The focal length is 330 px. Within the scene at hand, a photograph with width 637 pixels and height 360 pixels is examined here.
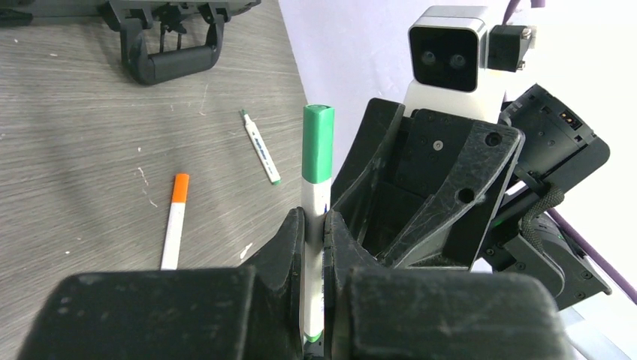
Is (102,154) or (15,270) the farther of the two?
(102,154)

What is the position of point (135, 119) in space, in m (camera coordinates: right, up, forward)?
(-0.166, 0.057, 0.292)

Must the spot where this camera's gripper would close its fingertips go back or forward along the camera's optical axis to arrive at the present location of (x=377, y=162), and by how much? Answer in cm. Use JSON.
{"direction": "forward", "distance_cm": 4.1}

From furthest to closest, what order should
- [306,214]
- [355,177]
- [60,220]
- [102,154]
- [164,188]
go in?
[164,188], [102,154], [60,220], [355,177], [306,214]

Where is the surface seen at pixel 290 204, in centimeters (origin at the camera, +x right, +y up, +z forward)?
(-4.2, -3.4, 49.1)

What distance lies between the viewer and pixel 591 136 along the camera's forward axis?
21.3 cm

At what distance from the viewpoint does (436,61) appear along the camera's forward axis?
0.185 m

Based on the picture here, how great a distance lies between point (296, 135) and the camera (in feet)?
1.802

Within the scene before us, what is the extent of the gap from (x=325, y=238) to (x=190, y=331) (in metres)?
0.081

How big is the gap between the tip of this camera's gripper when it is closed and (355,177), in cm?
4.6

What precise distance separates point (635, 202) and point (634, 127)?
4.45 inches

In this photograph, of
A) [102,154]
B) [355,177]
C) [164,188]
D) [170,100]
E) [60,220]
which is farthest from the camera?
[170,100]

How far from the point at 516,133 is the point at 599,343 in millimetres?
212

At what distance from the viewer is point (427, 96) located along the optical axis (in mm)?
198

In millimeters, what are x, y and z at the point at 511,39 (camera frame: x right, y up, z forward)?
(97, 72, 161)

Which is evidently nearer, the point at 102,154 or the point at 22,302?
the point at 22,302

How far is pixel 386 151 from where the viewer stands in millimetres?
194

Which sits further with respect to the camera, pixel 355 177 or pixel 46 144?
pixel 46 144

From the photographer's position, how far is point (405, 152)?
196mm

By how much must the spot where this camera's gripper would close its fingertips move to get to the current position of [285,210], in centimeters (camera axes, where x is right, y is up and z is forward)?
(-4.5, -2.4, 32.8)

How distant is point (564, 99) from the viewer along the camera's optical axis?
485 millimetres

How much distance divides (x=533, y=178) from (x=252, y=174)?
1.021ft

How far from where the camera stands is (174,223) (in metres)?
0.298

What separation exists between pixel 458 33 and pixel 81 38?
287 millimetres

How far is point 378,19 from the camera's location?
56.3cm

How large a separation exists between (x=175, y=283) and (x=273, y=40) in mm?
576

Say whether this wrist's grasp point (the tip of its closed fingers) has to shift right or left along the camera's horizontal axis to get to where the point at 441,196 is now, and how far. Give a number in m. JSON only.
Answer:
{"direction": "right", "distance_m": 0.063}
